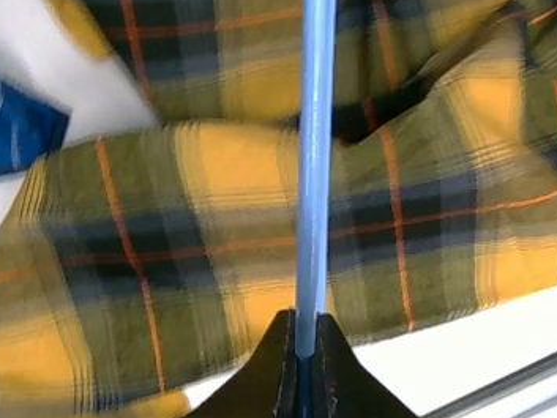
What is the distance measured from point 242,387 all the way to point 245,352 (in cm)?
23.9

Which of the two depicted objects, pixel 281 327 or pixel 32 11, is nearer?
pixel 281 327

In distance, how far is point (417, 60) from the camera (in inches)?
13.32

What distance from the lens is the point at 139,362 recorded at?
0.324 metres

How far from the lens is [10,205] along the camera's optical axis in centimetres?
34.5

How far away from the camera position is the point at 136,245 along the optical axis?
1.028 feet

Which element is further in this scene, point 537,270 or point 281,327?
point 537,270

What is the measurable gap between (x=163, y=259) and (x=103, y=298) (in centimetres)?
3.9

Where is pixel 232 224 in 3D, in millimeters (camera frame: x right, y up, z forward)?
(-22, -8, 301)

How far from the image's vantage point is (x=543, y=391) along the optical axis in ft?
1.135

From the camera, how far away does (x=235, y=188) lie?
28.9 cm

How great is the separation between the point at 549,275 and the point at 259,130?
6.87 inches

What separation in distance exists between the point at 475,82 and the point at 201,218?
14.7cm

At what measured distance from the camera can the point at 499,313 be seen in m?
0.347

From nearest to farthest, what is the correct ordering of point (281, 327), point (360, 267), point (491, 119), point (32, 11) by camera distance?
point (281, 327)
point (491, 119)
point (360, 267)
point (32, 11)

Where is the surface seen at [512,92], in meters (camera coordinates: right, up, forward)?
(0.117, 0.058, 0.306)

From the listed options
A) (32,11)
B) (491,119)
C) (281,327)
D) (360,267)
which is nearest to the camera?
(281,327)

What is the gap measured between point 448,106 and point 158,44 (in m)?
0.137

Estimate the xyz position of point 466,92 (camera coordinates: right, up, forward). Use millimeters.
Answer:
(89, 55, 289)

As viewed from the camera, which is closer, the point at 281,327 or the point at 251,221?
the point at 281,327

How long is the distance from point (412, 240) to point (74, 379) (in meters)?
0.191

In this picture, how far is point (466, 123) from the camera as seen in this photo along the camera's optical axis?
284mm

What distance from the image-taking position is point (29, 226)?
0.313m
